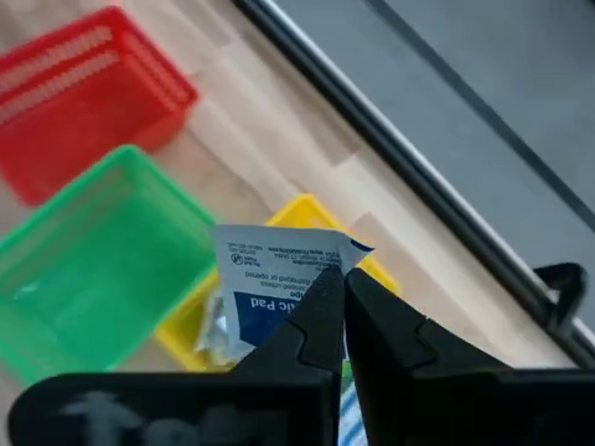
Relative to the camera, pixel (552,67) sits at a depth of 1804 mm.
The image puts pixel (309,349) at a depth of 65 mm.
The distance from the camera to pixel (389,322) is 76 mm.
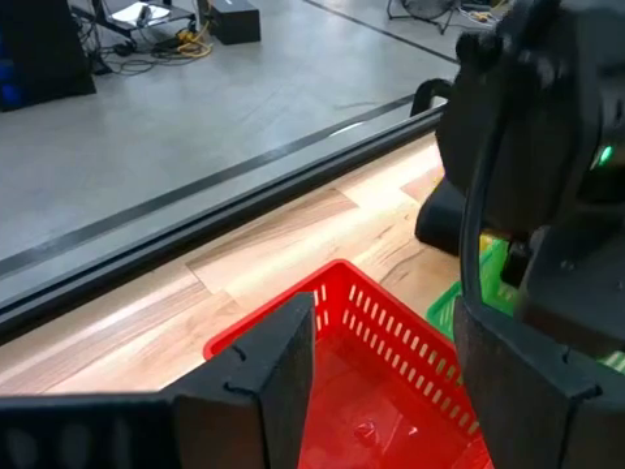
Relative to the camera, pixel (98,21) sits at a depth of 2765 mm.
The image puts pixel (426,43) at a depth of 3326 mm.
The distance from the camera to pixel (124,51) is 2787 mm.
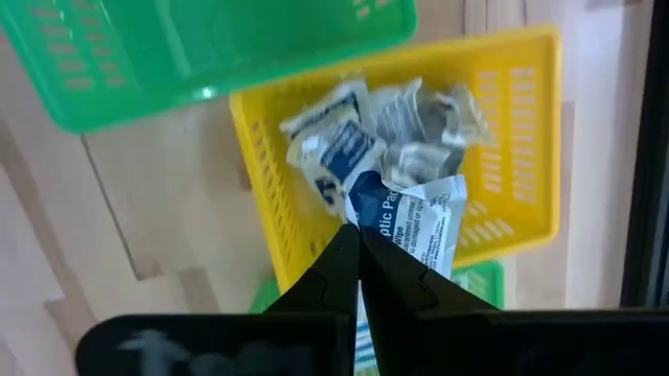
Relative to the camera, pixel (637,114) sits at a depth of 241 mm.
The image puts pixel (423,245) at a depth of 142 mm.
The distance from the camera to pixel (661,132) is 238 mm.
